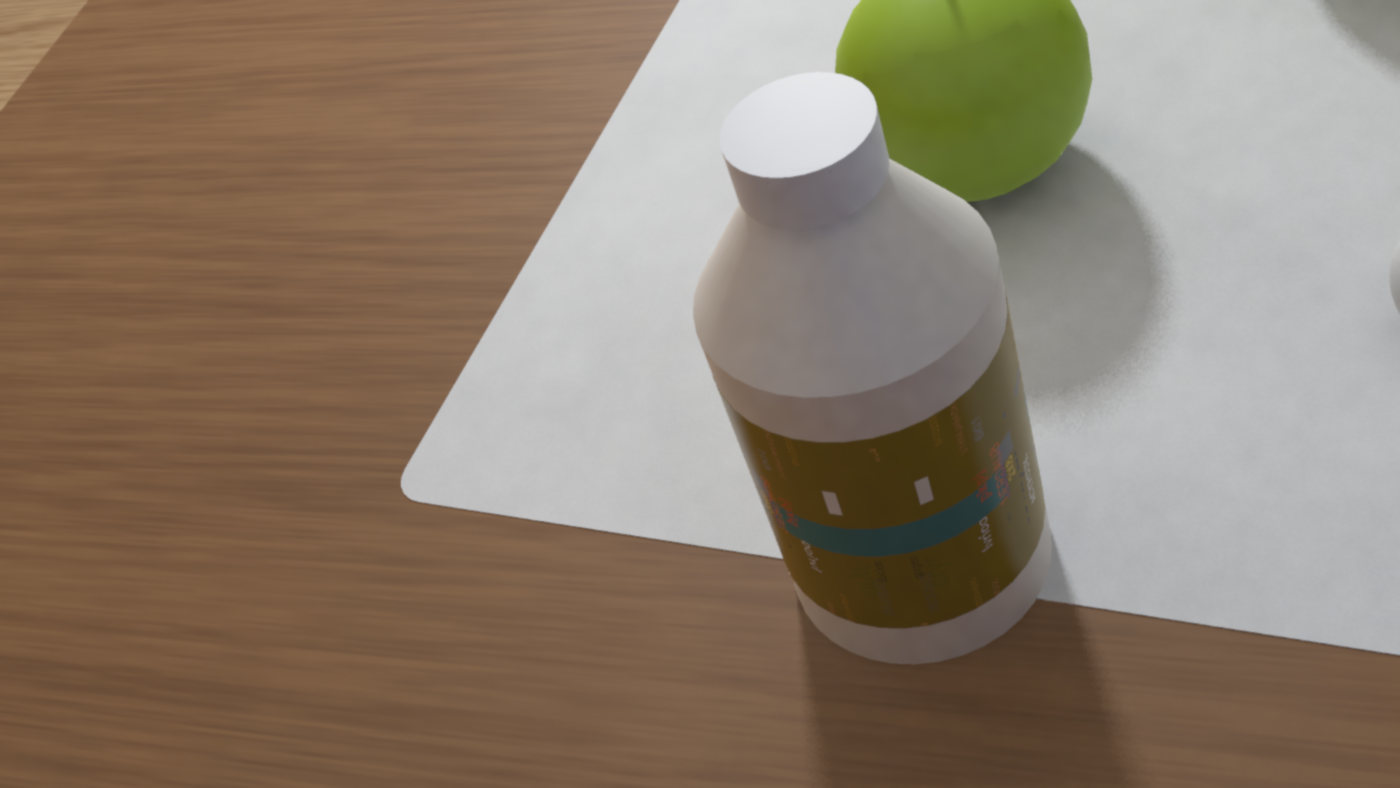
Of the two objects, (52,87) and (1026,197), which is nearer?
(1026,197)

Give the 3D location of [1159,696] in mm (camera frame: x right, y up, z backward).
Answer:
(101, -66, -363)

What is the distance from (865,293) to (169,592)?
0.813 ft

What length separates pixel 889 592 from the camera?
1.196 ft

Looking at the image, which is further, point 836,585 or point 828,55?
point 828,55

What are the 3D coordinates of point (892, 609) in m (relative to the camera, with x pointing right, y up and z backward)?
(0.043, -0.048, -0.369)

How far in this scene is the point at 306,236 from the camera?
1.842ft

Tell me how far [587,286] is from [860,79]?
4.25 inches

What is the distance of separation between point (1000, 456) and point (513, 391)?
179 millimetres

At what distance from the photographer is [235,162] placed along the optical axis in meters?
0.604

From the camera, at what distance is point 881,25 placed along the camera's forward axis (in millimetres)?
449

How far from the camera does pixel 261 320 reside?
0.537 m

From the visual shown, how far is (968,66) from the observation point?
43.6 centimetres

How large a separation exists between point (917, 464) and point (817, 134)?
72 mm

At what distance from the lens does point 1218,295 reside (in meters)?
0.435

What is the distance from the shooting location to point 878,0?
455 mm

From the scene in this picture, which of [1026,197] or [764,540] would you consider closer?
[764,540]
